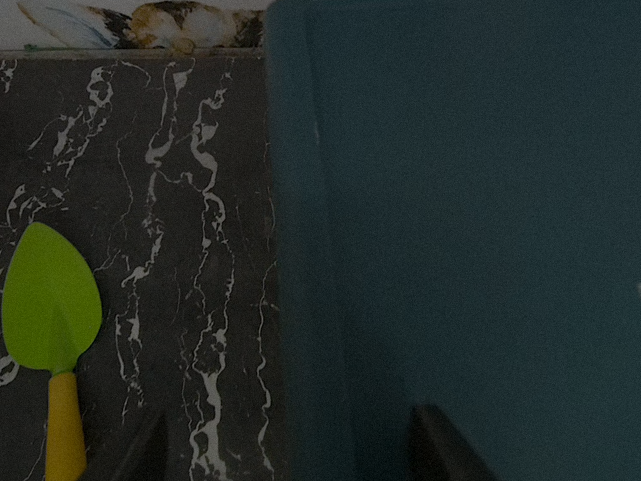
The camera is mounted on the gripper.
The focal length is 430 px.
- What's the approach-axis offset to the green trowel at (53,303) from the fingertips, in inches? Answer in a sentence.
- The fingertips would come level with the green trowel at (53,303) after a forward move of 7.3 in.
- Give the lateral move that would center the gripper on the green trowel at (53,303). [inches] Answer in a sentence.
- To be in line with the green trowel at (53,303), the fingertips should slide 6.9 in to the left.
